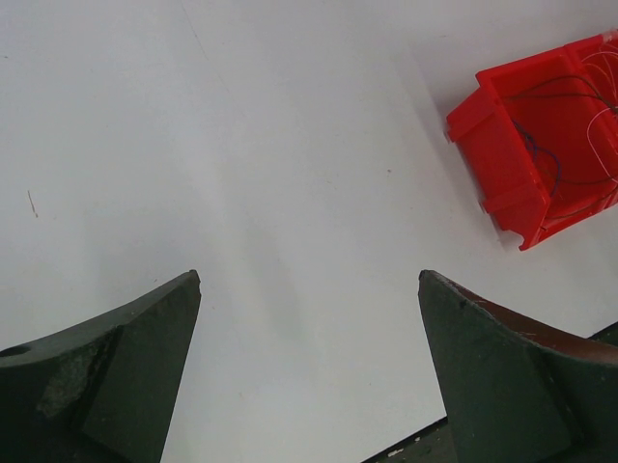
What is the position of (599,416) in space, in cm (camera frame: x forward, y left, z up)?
(5.9, -4.5, -2.8)

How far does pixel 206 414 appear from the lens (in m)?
0.317

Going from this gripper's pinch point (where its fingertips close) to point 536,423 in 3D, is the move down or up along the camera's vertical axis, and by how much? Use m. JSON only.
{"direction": "down", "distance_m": 0.019}

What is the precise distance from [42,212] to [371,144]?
319 mm

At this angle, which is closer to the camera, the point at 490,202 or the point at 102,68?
the point at 102,68

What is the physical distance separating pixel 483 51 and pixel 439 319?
469 mm

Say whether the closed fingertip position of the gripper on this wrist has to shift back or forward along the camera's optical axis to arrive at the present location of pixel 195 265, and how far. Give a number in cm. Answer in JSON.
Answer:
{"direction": "forward", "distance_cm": 19.2}

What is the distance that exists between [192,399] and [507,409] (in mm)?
294

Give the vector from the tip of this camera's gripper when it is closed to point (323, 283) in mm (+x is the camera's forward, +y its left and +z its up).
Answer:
(215, -13, -29)

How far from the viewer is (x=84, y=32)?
36.6 cm

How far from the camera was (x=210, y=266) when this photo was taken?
0.344 metres

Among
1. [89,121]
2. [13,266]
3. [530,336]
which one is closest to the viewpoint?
[530,336]

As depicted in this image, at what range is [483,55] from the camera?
473mm

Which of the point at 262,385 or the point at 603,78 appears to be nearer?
the point at 262,385

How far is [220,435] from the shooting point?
0.316 metres

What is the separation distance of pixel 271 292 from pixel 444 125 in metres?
0.276

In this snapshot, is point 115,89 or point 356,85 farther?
point 356,85

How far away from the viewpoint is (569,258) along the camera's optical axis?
43.5 cm

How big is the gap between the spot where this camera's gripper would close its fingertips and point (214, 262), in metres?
0.215

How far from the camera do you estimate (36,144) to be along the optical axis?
1.095 feet

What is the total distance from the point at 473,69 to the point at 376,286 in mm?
304

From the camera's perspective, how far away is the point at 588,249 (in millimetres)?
444

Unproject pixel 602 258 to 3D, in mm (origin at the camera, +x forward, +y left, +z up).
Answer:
(446, -346, -28)

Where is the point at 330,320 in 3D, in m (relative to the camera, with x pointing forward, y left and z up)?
(0.358, -0.017, -0.082)

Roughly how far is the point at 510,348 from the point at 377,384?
29.8cm

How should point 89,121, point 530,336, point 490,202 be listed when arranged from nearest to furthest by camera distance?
1. point 530,336
2. point 89,121
3. point 490,202

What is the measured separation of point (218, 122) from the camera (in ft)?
1.234
